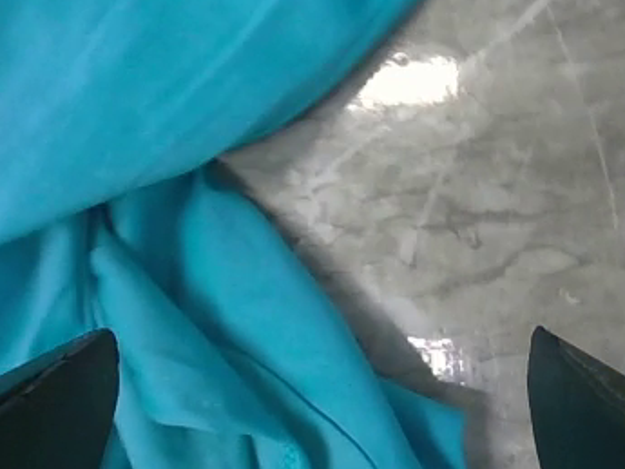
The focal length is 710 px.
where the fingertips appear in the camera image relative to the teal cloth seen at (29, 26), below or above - Below.
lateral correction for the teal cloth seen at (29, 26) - Left.
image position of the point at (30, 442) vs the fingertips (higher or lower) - Lower.
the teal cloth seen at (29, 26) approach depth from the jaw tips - 15.6 centimetres.
